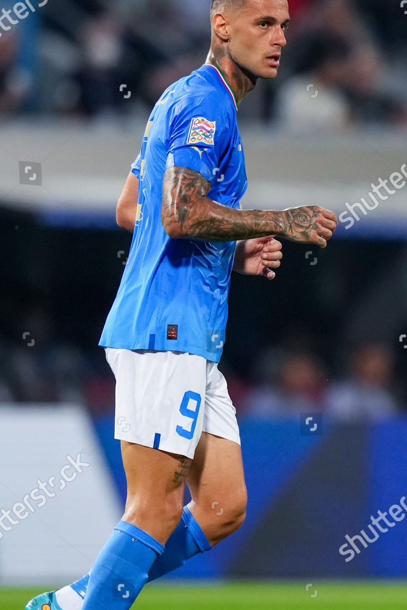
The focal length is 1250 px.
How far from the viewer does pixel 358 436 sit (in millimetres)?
10359

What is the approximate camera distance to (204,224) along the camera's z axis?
161 inches

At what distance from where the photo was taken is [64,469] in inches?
392

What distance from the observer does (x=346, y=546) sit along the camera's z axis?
10149 mm

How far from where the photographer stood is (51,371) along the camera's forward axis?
41.5 feet

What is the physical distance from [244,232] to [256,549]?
6459mm

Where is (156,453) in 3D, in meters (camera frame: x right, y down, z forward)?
(-0.16, 0.49, 4.13)

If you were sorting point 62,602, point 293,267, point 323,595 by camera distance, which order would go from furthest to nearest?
point 293,267
point 323,595
point 62,602

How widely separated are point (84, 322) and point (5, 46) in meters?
3.47

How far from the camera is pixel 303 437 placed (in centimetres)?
1041

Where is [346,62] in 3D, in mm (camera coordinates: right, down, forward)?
(1614, -2729, 14132)

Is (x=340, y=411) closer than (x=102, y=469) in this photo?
No

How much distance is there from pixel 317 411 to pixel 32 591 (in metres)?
3.59

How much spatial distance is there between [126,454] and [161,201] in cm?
88

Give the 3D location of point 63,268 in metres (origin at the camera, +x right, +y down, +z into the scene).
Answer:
(-1.68, -0.43, 15.02)

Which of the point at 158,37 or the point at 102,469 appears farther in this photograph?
the point at 158,37

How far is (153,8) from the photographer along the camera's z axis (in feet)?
47.1

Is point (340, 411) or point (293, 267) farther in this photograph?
point (293, 267)

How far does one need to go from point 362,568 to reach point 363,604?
1.54 meters

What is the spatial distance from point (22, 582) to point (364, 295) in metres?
7.05

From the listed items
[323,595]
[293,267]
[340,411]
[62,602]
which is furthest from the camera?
[293,267]

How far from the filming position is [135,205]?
482 cm

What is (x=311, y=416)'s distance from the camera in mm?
10539
